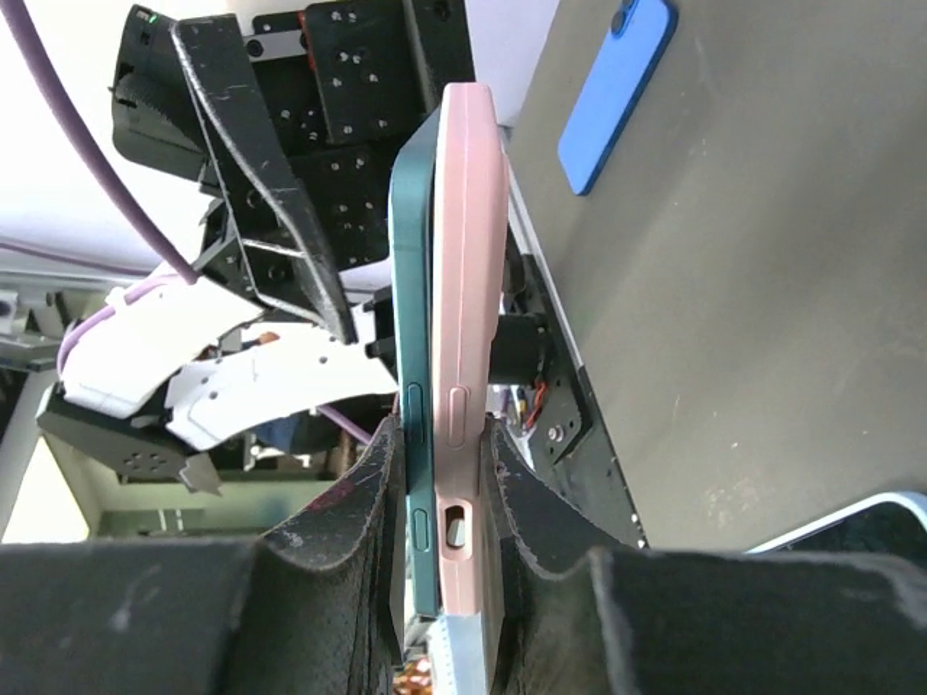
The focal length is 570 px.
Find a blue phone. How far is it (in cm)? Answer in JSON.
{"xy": [642, 28], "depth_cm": 38.1}
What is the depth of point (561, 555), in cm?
6.8
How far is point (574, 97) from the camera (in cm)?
48.7
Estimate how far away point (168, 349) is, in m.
0.395
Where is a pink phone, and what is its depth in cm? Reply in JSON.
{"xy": [471, 165], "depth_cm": 10.0}
